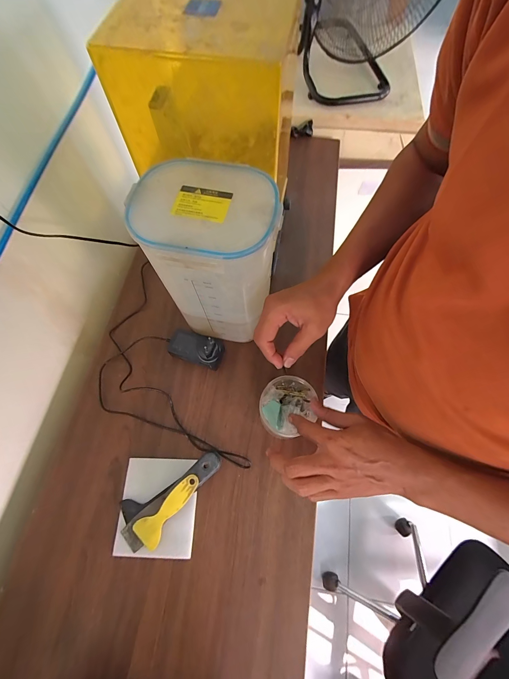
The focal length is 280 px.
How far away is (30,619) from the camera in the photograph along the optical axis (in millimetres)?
395

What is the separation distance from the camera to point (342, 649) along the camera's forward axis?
1.002 metres

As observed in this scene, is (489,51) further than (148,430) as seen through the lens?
No

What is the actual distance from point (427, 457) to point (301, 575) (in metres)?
0.278

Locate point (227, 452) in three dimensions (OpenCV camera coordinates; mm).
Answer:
(-47, 196, 481)

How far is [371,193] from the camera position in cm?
93.6

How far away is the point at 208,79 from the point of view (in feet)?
0.988

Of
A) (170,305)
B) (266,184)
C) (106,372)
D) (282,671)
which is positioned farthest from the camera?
(170,305)

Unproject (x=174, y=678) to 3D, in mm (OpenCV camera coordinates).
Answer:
(-106, 446, 364)

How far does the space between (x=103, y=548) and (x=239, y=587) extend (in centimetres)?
21.4

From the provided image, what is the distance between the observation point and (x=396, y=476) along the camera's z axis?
31.3 centimetres

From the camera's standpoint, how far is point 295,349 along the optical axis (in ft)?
1.234

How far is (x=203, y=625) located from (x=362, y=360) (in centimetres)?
43.3

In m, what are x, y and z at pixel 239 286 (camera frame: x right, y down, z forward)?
(-0.020, -0.070, 0.365)

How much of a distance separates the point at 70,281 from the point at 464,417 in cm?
66.5

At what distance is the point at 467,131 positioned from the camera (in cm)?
20.7

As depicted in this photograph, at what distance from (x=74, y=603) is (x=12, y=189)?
1.985ft

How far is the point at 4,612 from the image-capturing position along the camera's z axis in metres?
0.397

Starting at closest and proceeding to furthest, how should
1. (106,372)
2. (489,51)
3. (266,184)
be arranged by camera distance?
(489,51) < (266,184) < (106,372)

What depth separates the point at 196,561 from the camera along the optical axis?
42.1cm

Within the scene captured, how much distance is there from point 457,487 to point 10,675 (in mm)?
620

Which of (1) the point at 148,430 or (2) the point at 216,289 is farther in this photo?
(1) the point at 148,430

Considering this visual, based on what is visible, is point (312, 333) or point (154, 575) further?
point (154, 575)
